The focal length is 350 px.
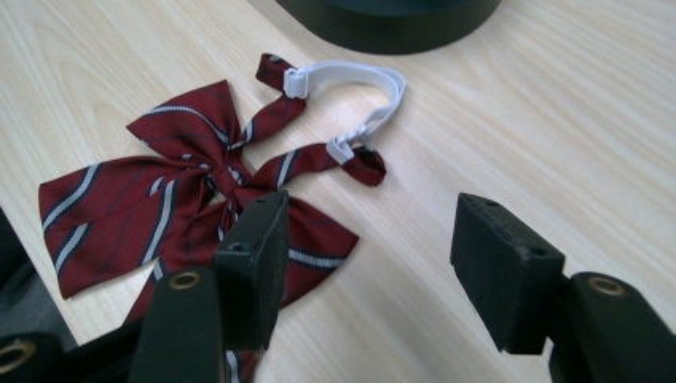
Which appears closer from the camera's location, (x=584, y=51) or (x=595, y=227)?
(x=595, y=227)

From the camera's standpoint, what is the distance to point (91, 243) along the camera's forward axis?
0.17 metres

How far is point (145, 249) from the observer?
6.63 inches

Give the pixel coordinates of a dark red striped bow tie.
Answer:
(192, 192)

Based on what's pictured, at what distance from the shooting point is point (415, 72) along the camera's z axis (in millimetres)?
200

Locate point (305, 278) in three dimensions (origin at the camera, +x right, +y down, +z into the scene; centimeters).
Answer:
(-1.4, 3.9, 15.6)

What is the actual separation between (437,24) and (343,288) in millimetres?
146

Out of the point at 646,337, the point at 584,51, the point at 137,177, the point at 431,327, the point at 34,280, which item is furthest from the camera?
the point at 34,280

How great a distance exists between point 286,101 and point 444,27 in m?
0.10

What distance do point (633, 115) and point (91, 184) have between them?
0.949 ft

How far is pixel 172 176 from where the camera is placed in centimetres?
17.2

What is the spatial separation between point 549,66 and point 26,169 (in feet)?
0.99

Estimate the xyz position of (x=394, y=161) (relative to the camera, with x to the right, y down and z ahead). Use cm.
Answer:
(3.0, -1.6, 18.2)

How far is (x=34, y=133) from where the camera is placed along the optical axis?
199mm

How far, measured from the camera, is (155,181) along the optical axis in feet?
0.58

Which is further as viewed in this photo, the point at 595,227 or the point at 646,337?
the point at 595,227

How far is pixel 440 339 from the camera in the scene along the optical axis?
0.15 m

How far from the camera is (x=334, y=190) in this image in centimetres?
17.8
